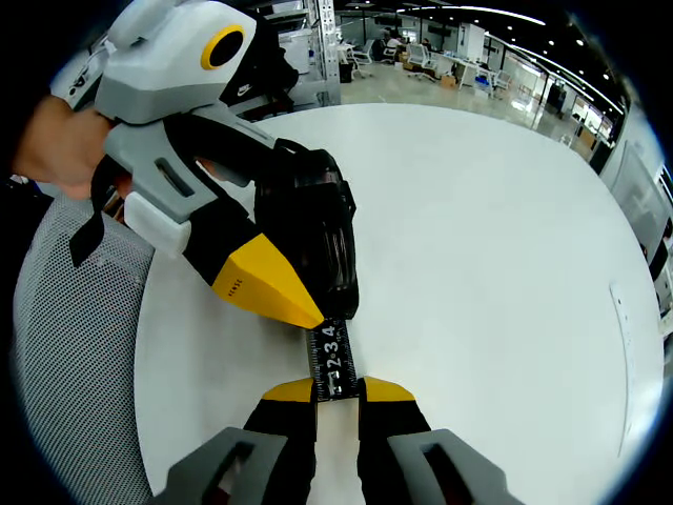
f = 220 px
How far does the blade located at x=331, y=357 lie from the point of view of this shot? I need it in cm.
Approx. 10.8 cm
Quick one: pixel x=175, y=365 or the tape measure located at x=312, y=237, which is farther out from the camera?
Pixel x=175, y=365
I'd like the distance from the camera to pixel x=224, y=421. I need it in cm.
Approx. 11.2 cm
